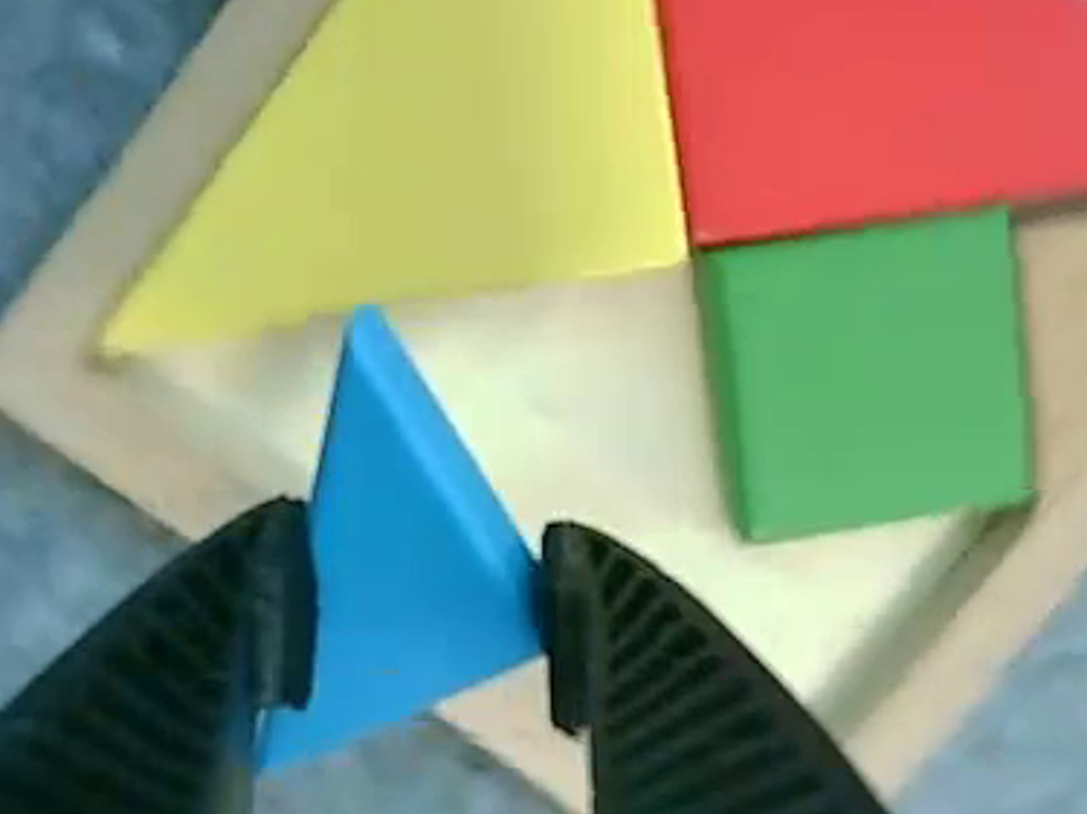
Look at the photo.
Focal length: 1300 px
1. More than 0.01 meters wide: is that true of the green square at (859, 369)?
Yep
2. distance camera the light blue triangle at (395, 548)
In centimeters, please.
Estimated at 11.4 centimeters.
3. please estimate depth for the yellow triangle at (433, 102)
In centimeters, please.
The camera is 14.5 centimeters from the yellow triangle at (433, 102).
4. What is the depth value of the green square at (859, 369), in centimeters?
Roughly 15.1 centimeters from the viewpoint.
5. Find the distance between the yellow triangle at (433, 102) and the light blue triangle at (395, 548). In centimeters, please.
About 5.4 centimeters.
